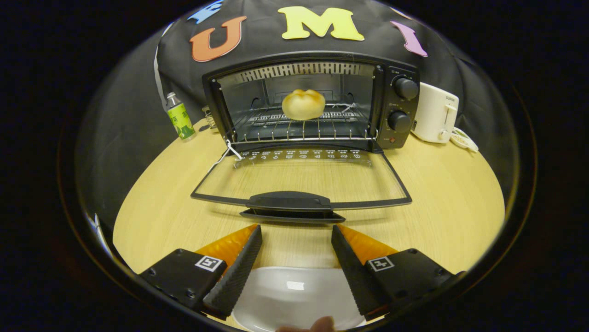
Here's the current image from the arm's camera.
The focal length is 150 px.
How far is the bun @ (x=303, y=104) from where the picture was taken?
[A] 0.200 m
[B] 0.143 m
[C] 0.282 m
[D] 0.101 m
A
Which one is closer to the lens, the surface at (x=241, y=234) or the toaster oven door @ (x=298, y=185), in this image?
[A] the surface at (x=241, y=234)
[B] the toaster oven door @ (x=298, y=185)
A
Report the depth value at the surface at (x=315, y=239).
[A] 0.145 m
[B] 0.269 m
A
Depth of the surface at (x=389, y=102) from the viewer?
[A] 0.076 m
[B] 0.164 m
B
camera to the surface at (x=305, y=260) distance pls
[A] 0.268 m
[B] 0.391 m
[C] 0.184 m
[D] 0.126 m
D
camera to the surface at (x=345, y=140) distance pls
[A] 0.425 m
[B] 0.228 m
B
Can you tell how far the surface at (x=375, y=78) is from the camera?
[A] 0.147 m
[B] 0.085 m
A
